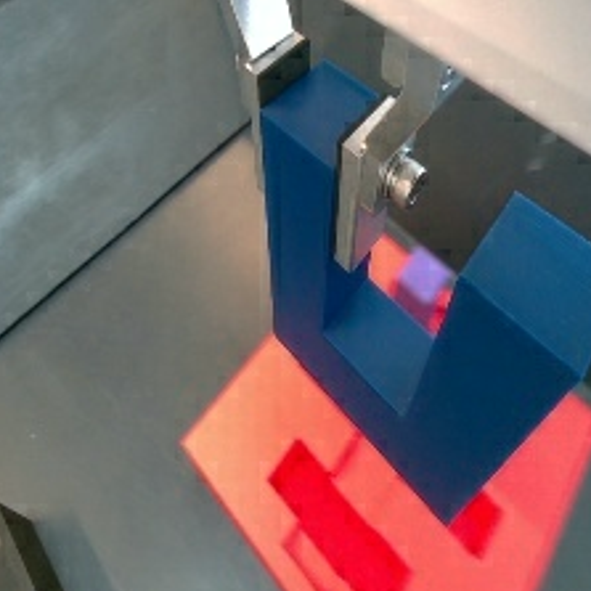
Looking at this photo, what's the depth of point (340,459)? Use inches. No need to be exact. 12
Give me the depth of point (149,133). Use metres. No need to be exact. 0.49
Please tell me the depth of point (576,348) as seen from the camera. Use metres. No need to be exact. 0.09
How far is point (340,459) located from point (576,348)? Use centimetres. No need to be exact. 24
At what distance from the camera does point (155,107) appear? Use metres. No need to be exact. 0.49
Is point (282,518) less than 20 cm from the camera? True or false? False.
